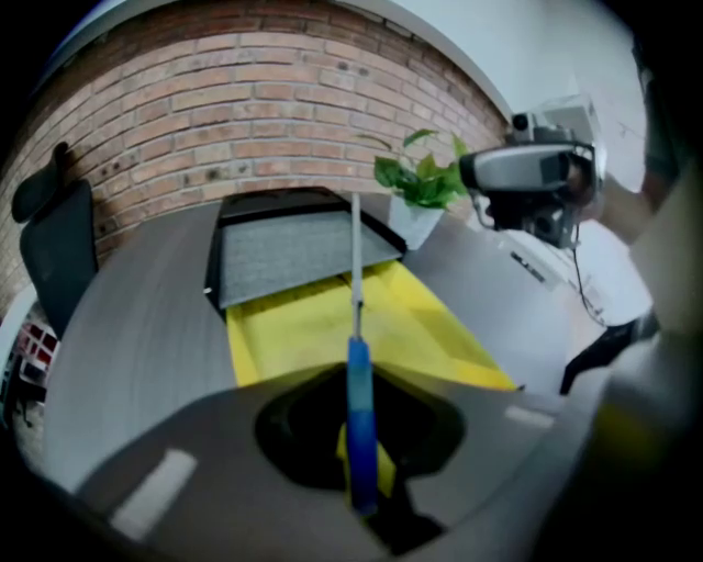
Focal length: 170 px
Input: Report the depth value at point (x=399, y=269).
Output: It's roughly 19.5 cm from the lens.
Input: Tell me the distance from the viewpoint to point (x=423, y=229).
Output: It's about 28.8 cm away.
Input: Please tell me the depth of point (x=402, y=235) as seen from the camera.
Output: Close to 30.5 cm.
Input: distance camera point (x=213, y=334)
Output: It's 14.1 cm away.
